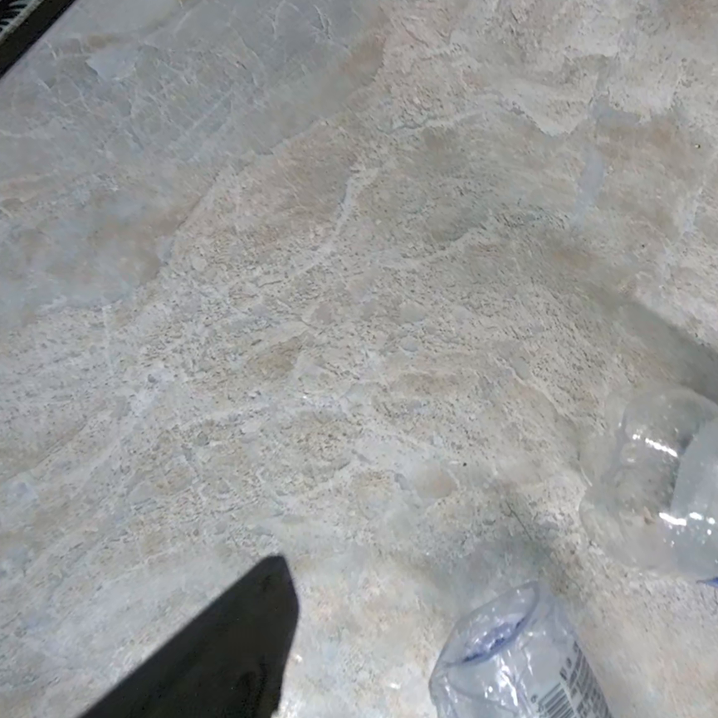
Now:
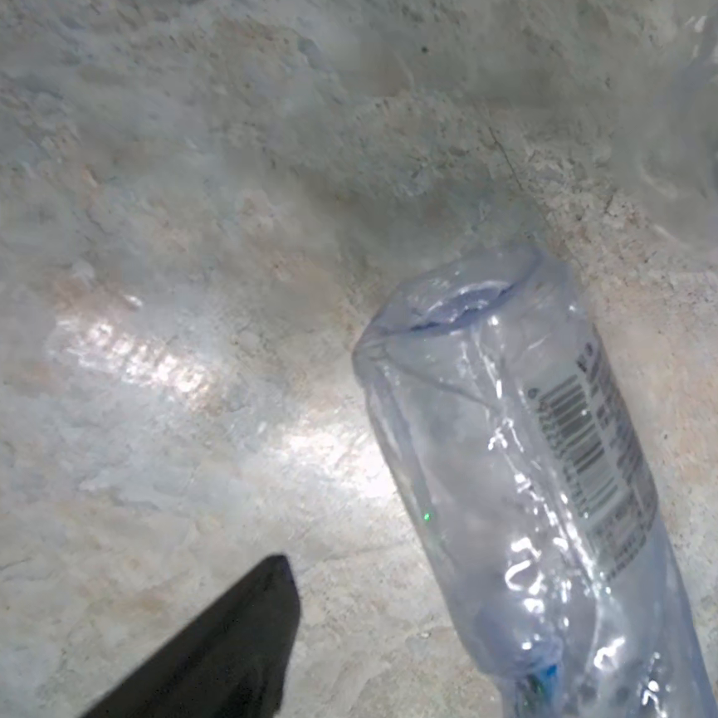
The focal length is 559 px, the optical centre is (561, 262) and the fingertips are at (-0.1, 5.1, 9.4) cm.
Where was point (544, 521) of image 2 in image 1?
out of view
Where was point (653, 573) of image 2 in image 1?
out of view
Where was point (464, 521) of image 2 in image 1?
out of view
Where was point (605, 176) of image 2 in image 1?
[586, 520]
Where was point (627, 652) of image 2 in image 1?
out of view
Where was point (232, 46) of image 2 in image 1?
[359, 487]
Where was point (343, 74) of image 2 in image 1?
[419, 489]
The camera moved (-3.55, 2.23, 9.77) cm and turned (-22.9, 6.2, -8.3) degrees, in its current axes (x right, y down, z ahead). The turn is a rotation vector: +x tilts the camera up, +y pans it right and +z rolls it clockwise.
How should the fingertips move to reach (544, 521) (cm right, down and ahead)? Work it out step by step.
Same point in image 1: out of view, so can't triangulate
Estimated depth ≈ 10.9 cm
Right of the camera ≈ -0.3 cm
Down from the camera ≈ 4.7 cm
From the fingertips = (right, down, depth) − fingertips = (-0.3, 4.7, 10.9) − (-0.1, 5.1, 9.4) = (-0.2, -0.4, 1.5) cm
Is that point where the fingertips would close? no
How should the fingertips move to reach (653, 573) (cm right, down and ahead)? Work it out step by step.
Same point in image 1: out of view, so can't triangulate
Estimated depth ≈ 12.3 cm
Right of the camera ≈ 2.0 cm
Down from the camera ≈ 6.4 cm
From the fingertips = (right, down, depth) − fingertips = (2.0, 6.4, 12.3) − (-0.1, 5.1, 9.4) = (2.1, 1.3, 2.9) cm
Is that point where the fingertips would close? no
